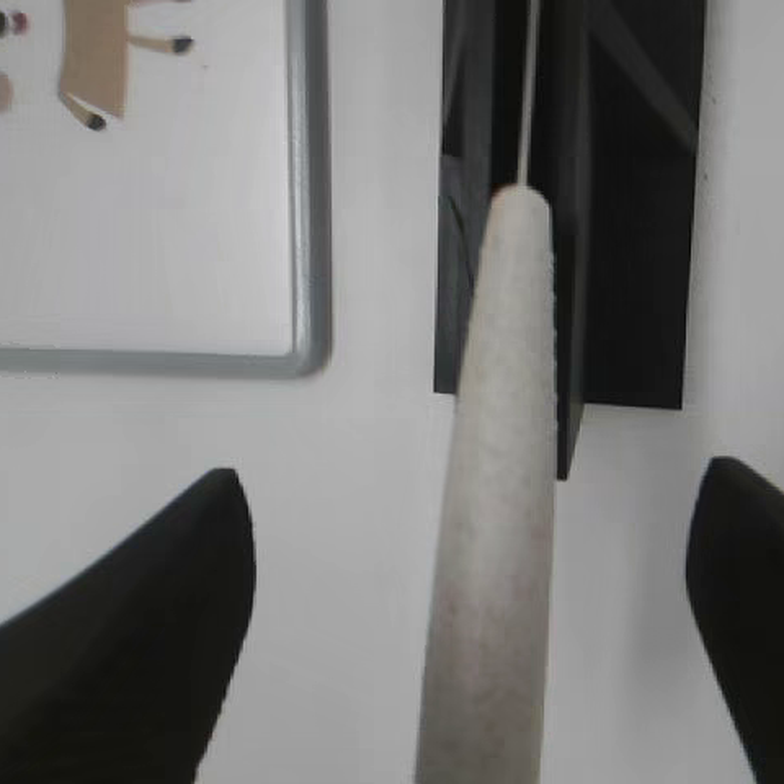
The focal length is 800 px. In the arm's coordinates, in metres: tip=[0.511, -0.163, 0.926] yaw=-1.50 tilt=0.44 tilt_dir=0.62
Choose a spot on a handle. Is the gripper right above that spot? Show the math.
Handle: pixel (505, 539)
Going straight down, the gripper lands at: (473, 529)
Offset right in the image: about 0.006 m
Offset up in the image: about 0.000 m
Image right, in the arm's axes = (cos(yaw), sin(yaw)) = (cos(-1.50), sin(-1.50)) = (0.071, -0.997)
Image up, in the arm's axes = (-sin(yaw), cos(yaw)) = (0.997, 0.071)
Move = offset right * image right + offset up * image up = 0.006 * (0.071, -0.997) + 0.000 * (0.997, 0.071) = (0.000, -0.006) m
New position = tip + move = (0.511, -0.163) + (0.000, -0.006) = (0.511, -0.169) m
Distance to move = sqrt(0.000^2 + (-0.006)^2) = 0.006 m
Lined up (within 0.02 m)? 0.006 < 0.02, so yes
